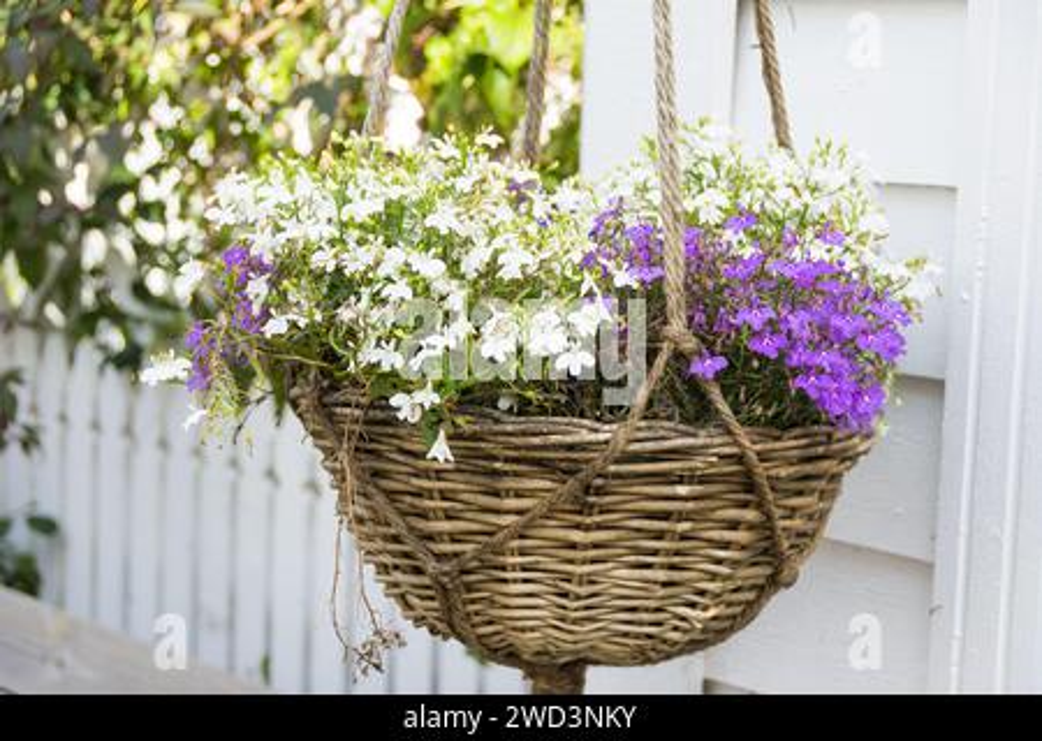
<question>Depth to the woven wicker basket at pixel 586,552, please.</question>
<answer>It's 152.4 centimetres away.</answer>
